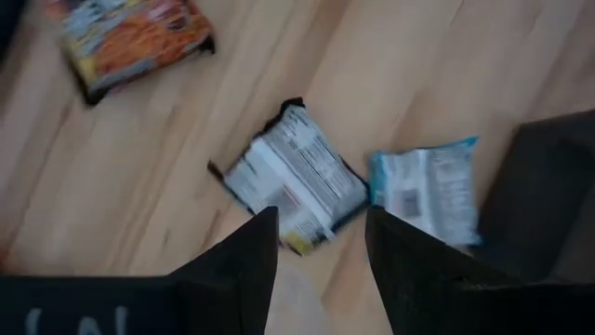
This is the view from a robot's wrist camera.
[INFO] left or right the black-and-white packet at (293, 180): Left
[INFO] the black-and-white packet at (293, 180) camera distance: 27.5 centimetres
